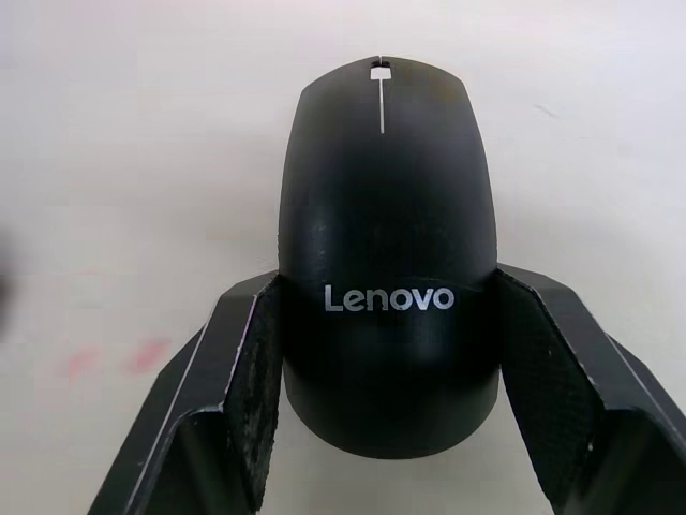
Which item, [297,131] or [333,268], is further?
[297,131]

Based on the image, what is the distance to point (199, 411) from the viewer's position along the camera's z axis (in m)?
0.055

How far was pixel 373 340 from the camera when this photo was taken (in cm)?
8.0

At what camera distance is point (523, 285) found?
76mm

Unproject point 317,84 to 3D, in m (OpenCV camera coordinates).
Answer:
(-0.007, -0.043, 0.112)

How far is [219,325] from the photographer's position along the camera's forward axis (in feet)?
0.216

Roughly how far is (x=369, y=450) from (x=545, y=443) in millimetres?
33

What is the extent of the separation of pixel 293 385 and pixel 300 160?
52 millimetres

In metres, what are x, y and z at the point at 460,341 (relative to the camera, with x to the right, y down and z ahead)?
(0.022, 0.018, 0.082)

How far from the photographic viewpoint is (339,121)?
100mm

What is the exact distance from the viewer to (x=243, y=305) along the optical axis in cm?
7.1

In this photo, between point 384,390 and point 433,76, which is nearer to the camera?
point 384,390

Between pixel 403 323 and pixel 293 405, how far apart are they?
1.32 inches

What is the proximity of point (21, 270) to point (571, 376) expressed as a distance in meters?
0.151

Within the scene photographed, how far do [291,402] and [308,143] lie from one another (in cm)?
6.1

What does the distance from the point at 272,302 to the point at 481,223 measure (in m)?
0.048

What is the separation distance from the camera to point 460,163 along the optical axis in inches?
3.80

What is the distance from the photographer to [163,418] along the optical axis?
5.5cm

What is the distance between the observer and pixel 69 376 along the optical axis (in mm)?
109

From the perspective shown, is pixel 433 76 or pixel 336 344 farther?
pixel 433 76

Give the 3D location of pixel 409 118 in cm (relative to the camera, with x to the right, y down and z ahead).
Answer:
(1.5, -3.0, 9.8)
